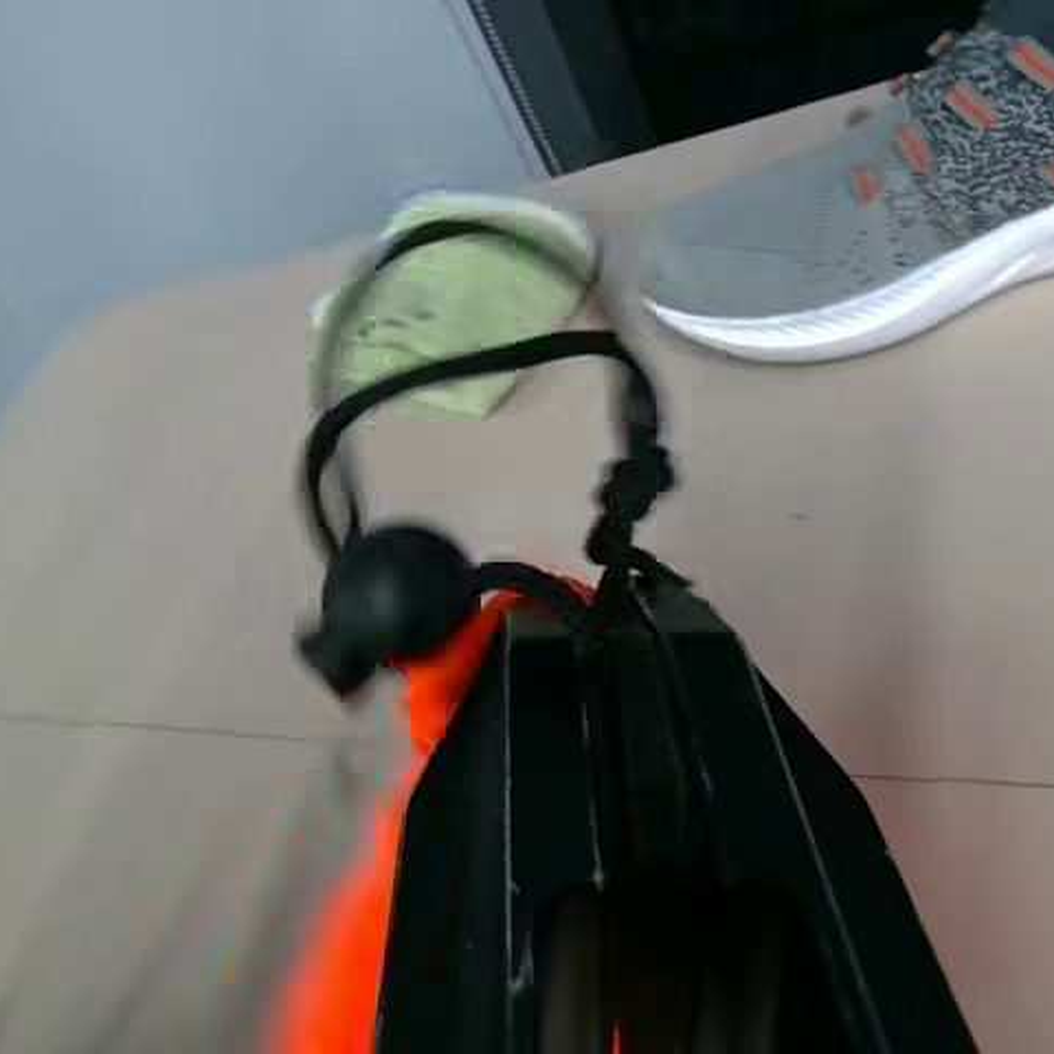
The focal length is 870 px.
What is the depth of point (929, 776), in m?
0.26
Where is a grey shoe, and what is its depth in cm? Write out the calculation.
Position in the image: (1015, 163)
Edges: (910, 78), (972, 304)
Size in pixels = √((972 - 910)² + (304 - 78)²) = 234 px
Physical size ≈ 8.8 cm
Depth = focal length × physical size / size in pixels = 870 × 8.8 / 234 = 32.7 cm
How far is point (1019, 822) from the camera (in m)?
0.24
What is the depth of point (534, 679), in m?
0.07
